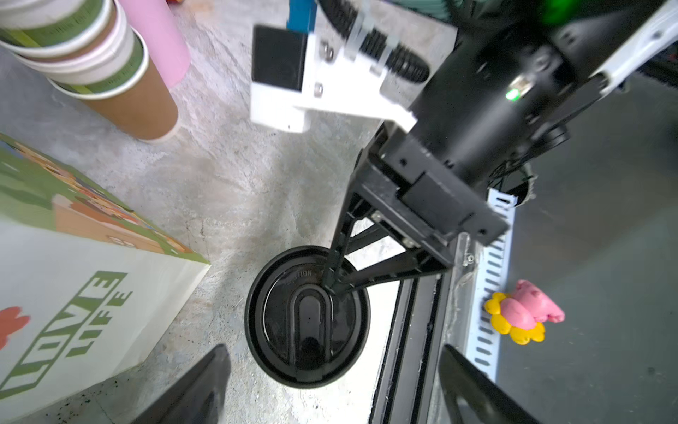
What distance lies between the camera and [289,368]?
0.490ft

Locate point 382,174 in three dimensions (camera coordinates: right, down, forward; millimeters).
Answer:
(21, -17, 102)

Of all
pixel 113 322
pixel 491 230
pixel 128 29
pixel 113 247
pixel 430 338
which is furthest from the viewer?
pixel 430 338

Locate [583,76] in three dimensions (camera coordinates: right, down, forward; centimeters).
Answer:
(10.2, -5.4, 9.7)

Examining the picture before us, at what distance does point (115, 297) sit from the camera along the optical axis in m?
0.160

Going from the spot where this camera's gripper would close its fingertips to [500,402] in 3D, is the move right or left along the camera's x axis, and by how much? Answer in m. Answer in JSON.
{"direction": "right", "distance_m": 0.046}

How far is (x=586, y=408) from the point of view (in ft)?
0.893

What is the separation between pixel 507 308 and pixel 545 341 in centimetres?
7.8

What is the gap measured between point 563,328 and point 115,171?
1.896 ft

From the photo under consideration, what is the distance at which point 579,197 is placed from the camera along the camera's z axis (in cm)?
34.5

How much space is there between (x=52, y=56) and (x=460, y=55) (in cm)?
27.7

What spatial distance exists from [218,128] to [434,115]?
0.958 ft

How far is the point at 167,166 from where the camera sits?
0.297 meters

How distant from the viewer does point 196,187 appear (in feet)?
0.965

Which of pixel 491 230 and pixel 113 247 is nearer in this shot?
pixel 491 230

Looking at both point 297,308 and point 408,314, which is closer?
point 297,308

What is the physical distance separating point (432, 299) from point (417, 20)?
0.426m

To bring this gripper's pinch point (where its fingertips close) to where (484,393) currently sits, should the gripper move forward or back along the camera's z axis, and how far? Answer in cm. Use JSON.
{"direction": "back", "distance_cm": 2.6}

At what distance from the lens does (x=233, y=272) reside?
27.3 cm

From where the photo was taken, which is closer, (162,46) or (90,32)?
(90,32)

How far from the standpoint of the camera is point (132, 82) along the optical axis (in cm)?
22.1

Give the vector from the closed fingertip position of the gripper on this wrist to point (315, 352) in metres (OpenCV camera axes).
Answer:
(-0.011, 0.029, 0.057)

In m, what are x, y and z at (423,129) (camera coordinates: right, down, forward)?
(0.046, -0.042, 0.121)

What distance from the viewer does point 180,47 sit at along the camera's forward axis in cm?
31.7

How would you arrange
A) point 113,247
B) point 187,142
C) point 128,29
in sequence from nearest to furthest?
point 113,247 → point 128,29 → point 187,142

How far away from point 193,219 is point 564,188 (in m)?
0.509

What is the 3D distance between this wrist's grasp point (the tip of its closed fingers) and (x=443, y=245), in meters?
0.069
